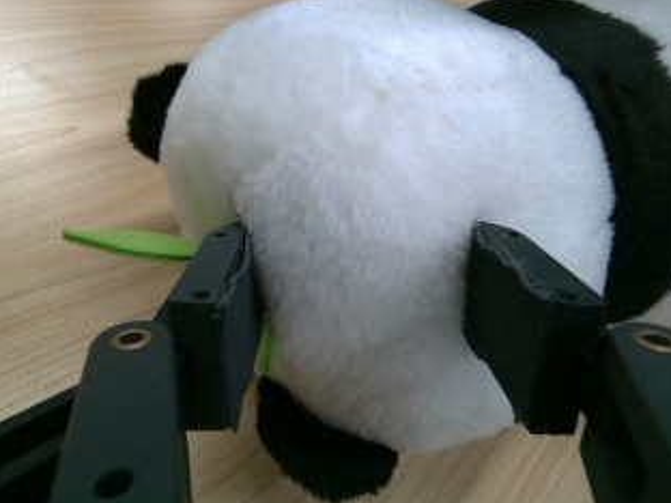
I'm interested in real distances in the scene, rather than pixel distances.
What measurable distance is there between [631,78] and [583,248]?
0.170ft

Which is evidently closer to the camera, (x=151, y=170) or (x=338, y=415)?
(x=338, y=415)

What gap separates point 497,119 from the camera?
102mm

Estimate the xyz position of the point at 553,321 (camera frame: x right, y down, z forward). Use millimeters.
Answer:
(32, 10, 69)

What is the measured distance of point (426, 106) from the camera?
95 millimetres

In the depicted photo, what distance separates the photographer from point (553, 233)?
10.4 cm

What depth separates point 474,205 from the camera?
9.6 centimetres

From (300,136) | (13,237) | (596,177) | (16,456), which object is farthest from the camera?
(13,237)

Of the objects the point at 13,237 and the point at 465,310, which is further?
the point at 13,237

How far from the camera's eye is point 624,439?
62 mm

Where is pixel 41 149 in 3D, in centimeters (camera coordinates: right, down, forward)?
(-12.1, -4.2, 18.6)

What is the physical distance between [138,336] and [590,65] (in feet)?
0.416

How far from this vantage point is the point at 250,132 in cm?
9.3

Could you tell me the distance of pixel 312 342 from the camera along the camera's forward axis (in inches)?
3.78

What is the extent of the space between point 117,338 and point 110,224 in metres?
0.124

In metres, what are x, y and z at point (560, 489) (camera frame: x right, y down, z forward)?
(0.081, 0.086, 0.171)

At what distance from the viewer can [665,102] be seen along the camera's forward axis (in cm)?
12.5

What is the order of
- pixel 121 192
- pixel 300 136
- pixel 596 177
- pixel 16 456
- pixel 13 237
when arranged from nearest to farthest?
pixel 16 456 → pixel 300 136 → pixel 596 177 → pixel 13 237 → pixel 121 192

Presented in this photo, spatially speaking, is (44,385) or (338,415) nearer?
(338,415)

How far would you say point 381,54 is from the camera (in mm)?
108

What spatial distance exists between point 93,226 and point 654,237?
178mm
